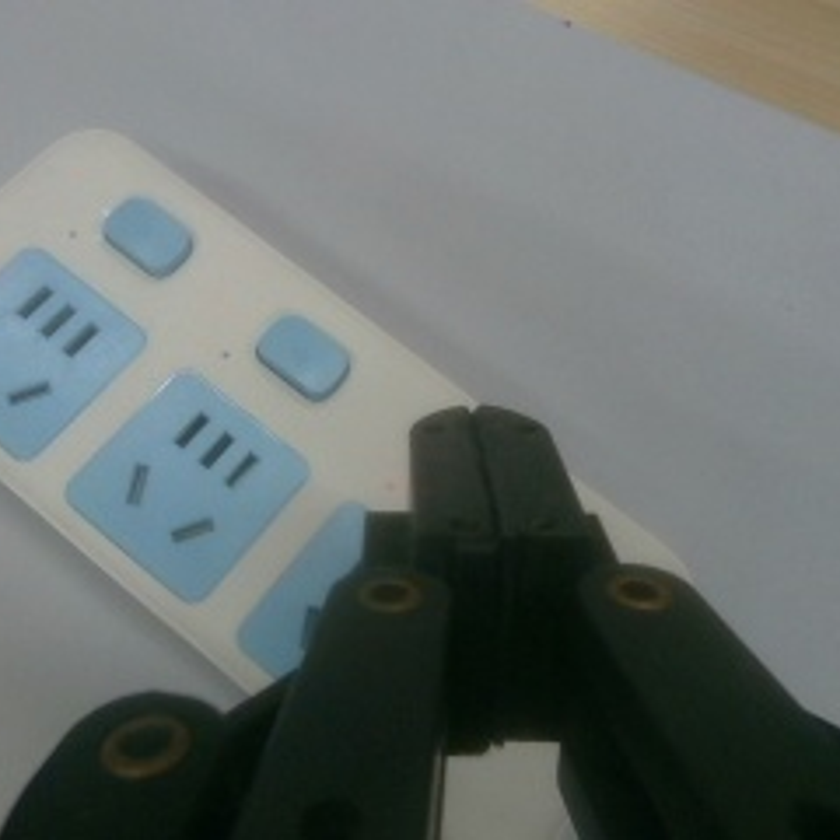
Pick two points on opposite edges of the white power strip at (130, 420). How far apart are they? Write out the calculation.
Real size ≈ 7.0 cm
Edge pixels: (53, 524), (265, 242)
Apparent size = √((265 - 53)² + (524 - 242)²) = 353 px
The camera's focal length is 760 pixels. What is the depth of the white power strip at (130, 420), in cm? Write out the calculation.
Distance = focal length · real size / apparent size = 760 · 7.0 / 353 = 15.1 cm
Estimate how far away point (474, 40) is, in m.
0.219
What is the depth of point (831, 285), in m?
0.204
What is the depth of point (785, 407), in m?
0.192
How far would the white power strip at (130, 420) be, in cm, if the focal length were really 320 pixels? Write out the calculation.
Distance = focal length · real size / apparent size = 320 · 7.0 / 353 = 6.3 cm
